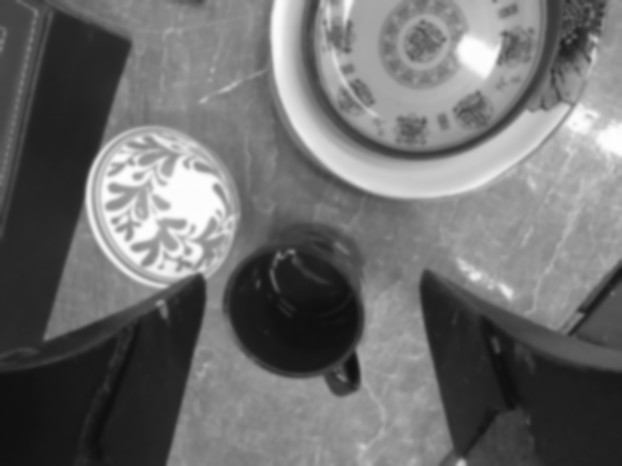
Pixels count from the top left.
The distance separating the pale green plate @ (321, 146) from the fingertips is thirteen centimetres.
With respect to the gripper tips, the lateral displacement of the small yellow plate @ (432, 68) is eight centimetres right.
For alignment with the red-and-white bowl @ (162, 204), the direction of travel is left.
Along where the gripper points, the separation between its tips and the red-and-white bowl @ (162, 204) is thirteen centimetres.
